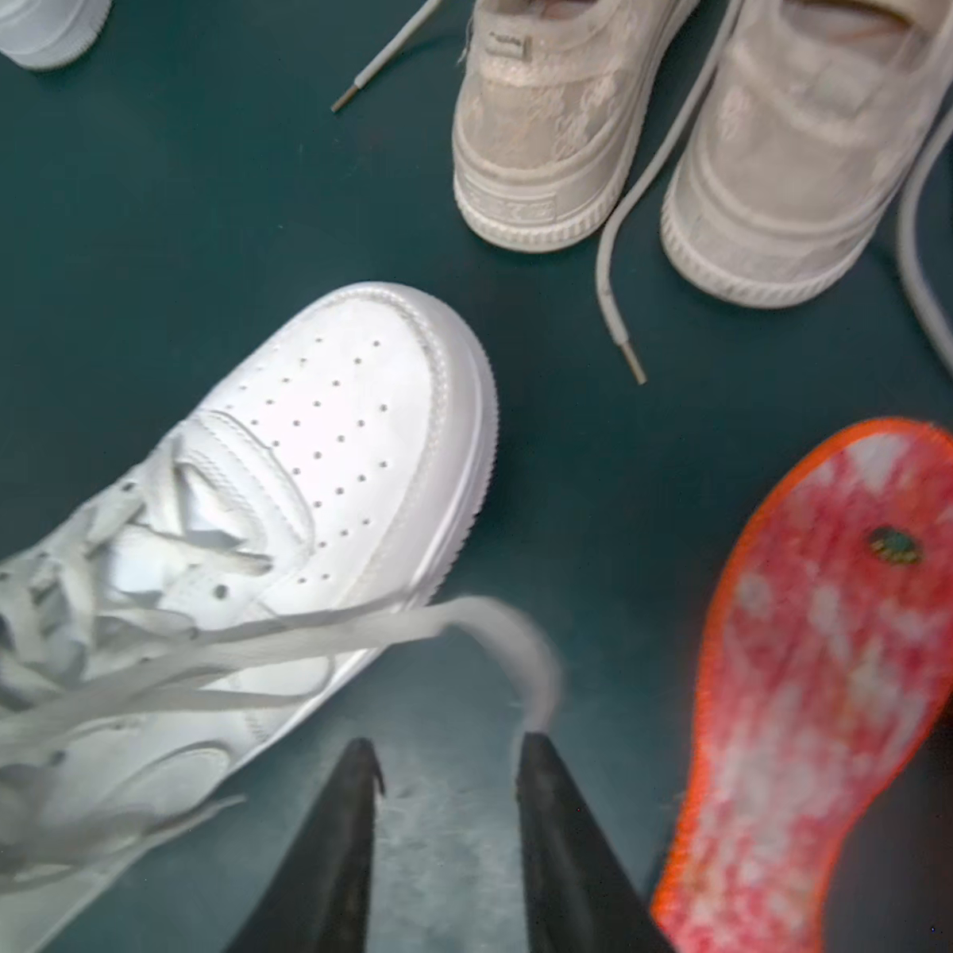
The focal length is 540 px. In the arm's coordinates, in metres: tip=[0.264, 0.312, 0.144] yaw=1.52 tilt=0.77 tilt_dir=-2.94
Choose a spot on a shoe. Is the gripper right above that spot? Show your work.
Shoe: at (842, 617)
Spot straight below the gripper: (519, 694)
Offset right in the picture: about 0.118 m
Offset up in the picture: about 0.028 m
Picture right, in the arm's axes = (cos(yaw), sin(yaw)) = (cos(1.52), sin(1.52)) = (0.051, 0.999)
Picture up, in the arm's axes = (-sin(yaw), cos(yaw)) = (-0.999, 0.051)
Move = offset right * picture right + offset up * picture up = 0.118 * (0.051, 0.999) + 0.028 * (-0.999, 0.051) = (-0.022, 0.119) m
Target = tip + move = (0.264, 0.312) + (-0.022, 0.119) = (0.242, 0.431) m
Distance to move = sqrt((-0.022)^2 + 0.119^2) = 0.121 m
Lined up (within 0.02 m)? 0.121 >= 0.02, so no
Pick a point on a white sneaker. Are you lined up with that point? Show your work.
White sneaker: at (26, 732)
Spot straight below the gripper: (519, 694)
Offset right in the picture: about -0.114 m
Offset up in the picture: about -0.001 m
Picture right, in the arm's axes = (cos(yaw), sin(yaw)) = (cos(1.52), sin(1.52)) = (0.051, 0.999)
Picture up, in the arm's axes = (-sin(yaw), cos(yaw)) = (-0.999, 0.051)
Move = offset right * picture right + offset up * picture up = -0.114 * (0.051, 0.999) + (-0.001) * (-0.999, 0.051) = (-0.005, -0.114) m
Target = tip + move = (0.264, 0.312) + (-0.005, -0.114) = (0.259, 0.198) m
Distance to move = sqrt((-0.005)^2 + (-0.114)^2) = 0.114 m
Lined up (within 0.02 m)? 0.114 >= 0.02, so no
